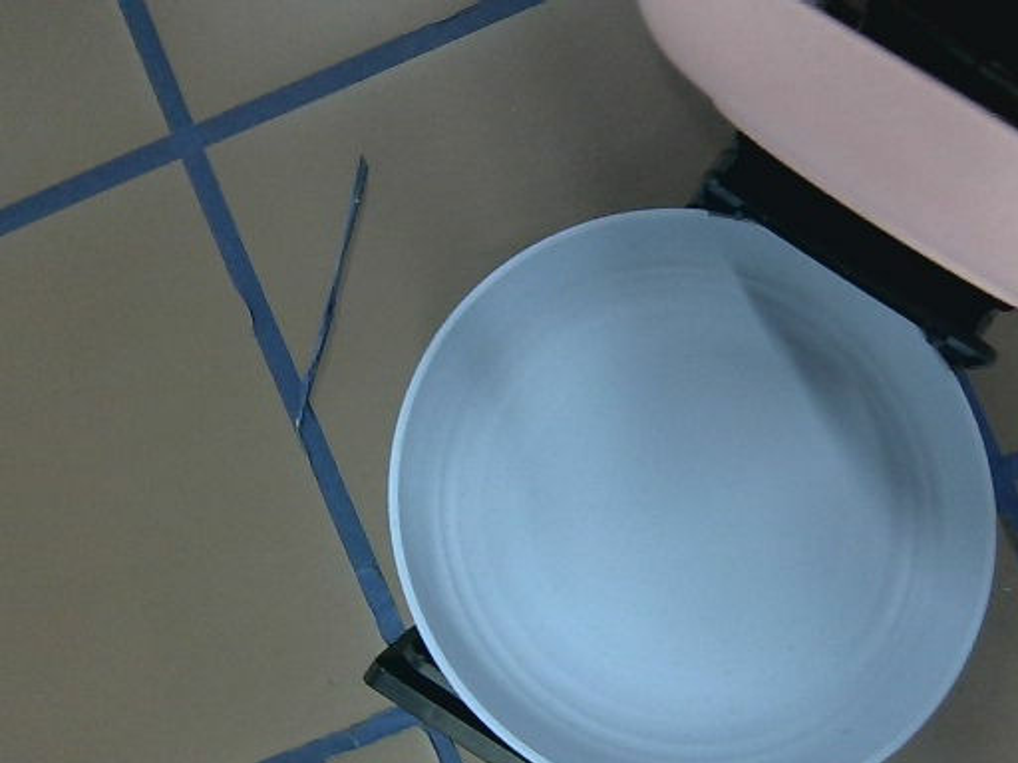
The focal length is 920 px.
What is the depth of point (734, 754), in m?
0.319
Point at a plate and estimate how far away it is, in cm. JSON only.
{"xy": [690, 501], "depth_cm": 34.0}
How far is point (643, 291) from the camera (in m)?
0.332
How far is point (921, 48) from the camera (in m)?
0.244
